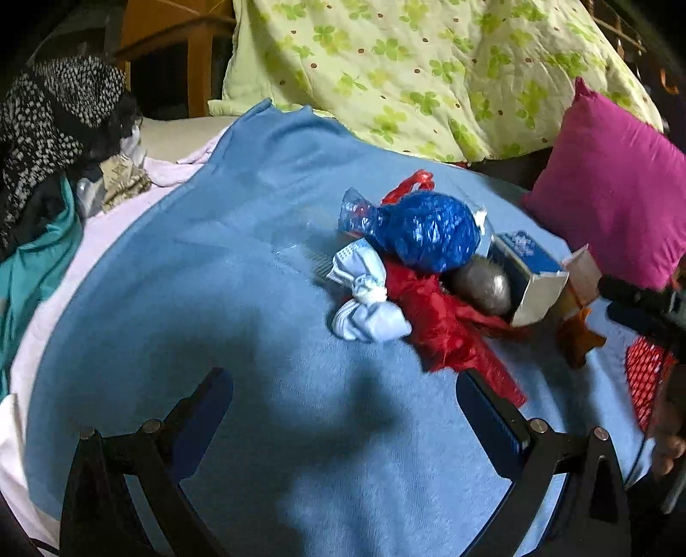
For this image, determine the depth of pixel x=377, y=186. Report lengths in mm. 405 mm
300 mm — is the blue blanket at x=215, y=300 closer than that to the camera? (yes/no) Yes
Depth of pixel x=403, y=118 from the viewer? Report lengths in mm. 649 mm
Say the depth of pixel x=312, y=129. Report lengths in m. 0.474 m
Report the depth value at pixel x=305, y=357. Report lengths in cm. 18.7 cm
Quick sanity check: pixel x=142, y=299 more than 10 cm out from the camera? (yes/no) Yes
